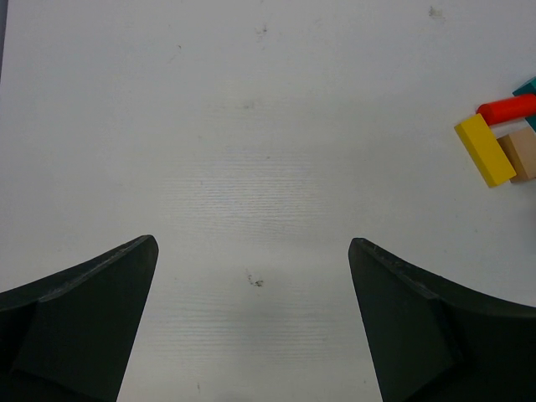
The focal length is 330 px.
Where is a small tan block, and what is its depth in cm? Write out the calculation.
Pixel: (517, 144)
Edge pixels: (514, 132), (530, 178)
Span in pixels = √((530 − 514)² + (178 − 132)²) = 49 px
Physical span ≈ 4.8 cm
Distance = focal length × physical span ÷ span in pixels = 330 × 4.8 ÷ 49 = 32.3 cm
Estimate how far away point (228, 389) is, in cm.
32.2
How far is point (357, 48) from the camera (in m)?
0.359
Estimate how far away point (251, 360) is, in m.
0.325
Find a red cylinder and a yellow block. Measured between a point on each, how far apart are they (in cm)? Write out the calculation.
Red cylinder: pixel (520, 106), depth ≈ 33.0 cm
Yellow block: pixel (475, 134), depth ≈ 33.7 cm
Gap in the image plane ≈ 4.9 cm
Depth gap = 33.7 − 33.0 = 0.7 cm
Distance = √(gap in the image plane² + depth gap²) = √(4.9² + 0.7²) = 4.9 cm
